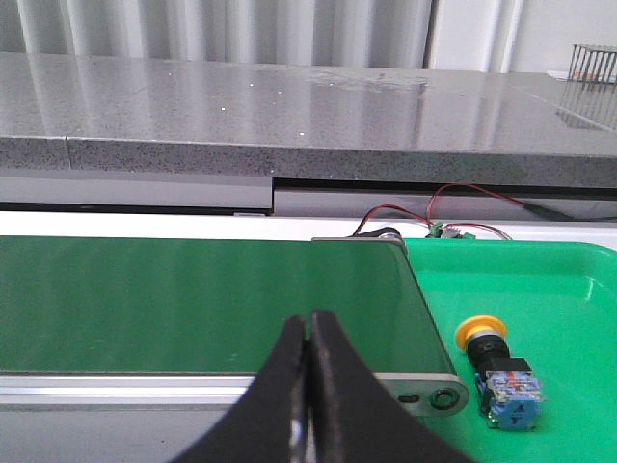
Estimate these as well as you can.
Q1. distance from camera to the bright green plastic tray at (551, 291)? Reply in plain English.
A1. Measured from the camera, the bright green plastic tray at (551, 291) is 429 mm away.

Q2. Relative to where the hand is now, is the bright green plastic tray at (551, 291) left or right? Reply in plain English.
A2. Relative to the gripper, the bright green plastic tray at (551, 291) is on the right.

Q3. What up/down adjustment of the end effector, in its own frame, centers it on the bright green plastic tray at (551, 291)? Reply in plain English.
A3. In the end effector's frame, the vertical correction needed to align with the bright green plastic tray at (551, 291) is 139 mm down.

